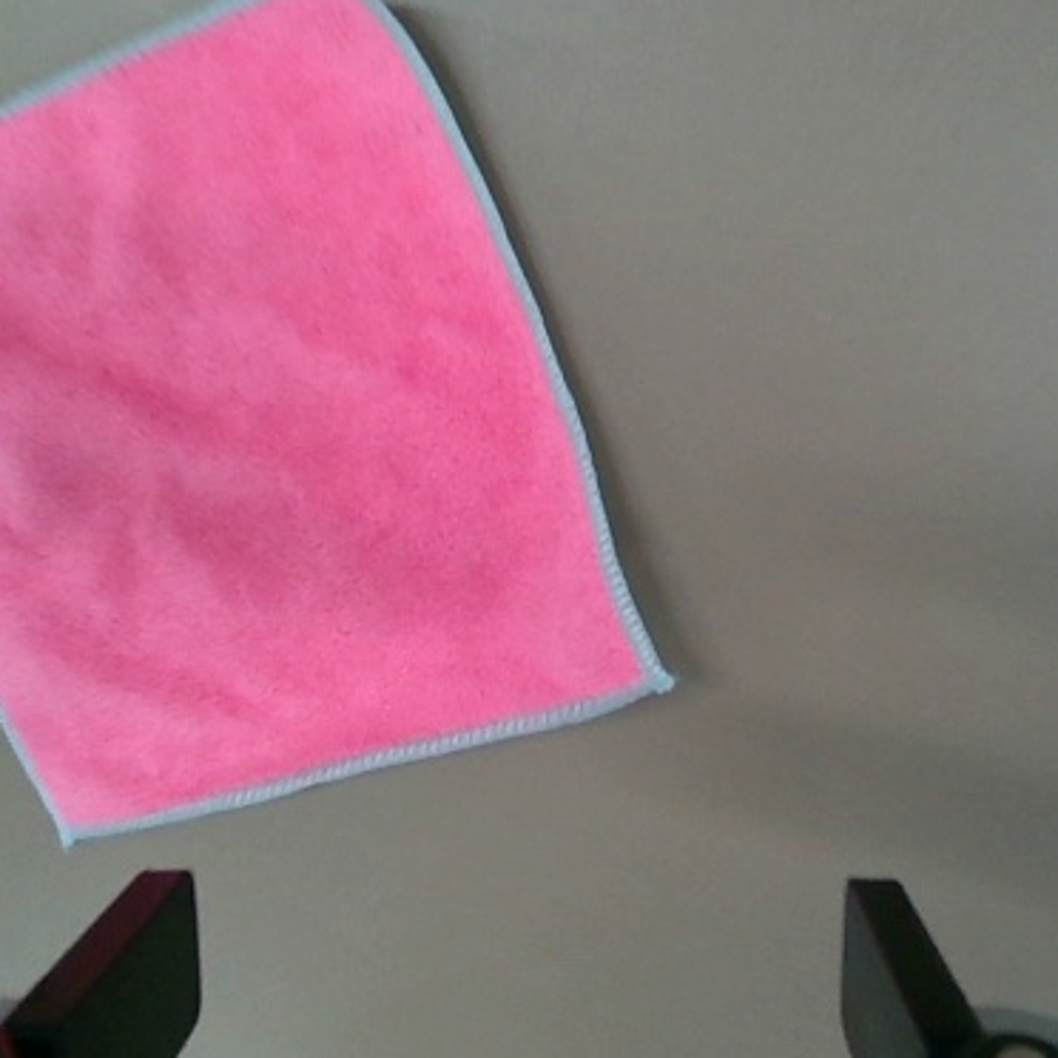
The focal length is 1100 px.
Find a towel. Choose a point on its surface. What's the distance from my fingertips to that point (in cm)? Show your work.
Where the fingertips would meet: at (531, 900), depth ≈ 16.4 cm
Towel: at (177, 354), depth ≈ 34.7 cm
Ahead = object depth - fingertip depth = 34.7 - 16.4 = 18.3 cm
Right of the fingertips ≈ -12.4 cm
Down from the fingertips ≈ -10.6 cm
Straight-line distance = √(ahead² + right² + down²) = √(18.3² + (-12.4)² + (-10.6)²) = 24.5 cm
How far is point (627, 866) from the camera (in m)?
0.378
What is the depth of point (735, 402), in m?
0.331
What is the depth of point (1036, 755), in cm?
34.9
